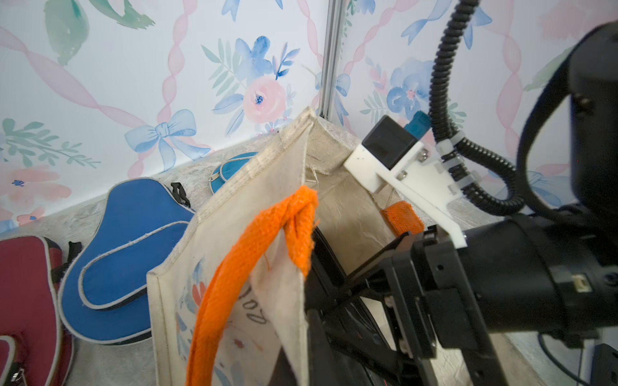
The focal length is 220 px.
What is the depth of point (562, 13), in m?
0.341
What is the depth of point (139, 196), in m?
0.397
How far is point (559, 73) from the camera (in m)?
0.076
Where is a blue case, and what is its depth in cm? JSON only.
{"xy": [101, 294], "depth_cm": 27.1}
